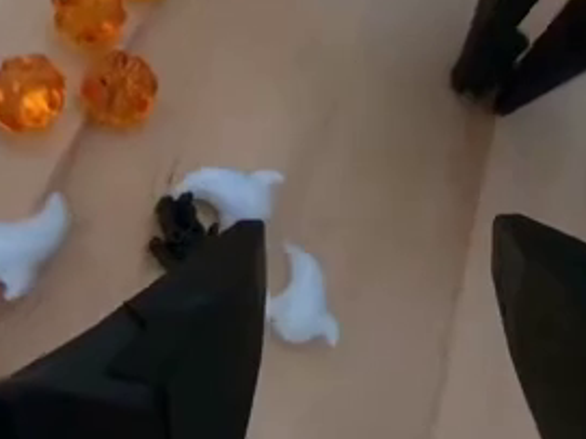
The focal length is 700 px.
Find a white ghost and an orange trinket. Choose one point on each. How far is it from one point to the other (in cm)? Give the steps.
White ghost: at (11, 249), depth ≈ 18.7 cm
Orange trinket: at (27, 89), depth ≈ 20.3 cm
Gap in the image plane ≈ 4.4 cm
Depth gap = 20.3 - 18.7 = 1.6 cm
Straight-line distance = √(gap in the image plane² + depth gap²) = √(4.4² + 1.6²) = 4.7 cm
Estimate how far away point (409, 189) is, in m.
0.254
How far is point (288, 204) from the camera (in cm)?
23.3
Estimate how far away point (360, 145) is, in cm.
25.3
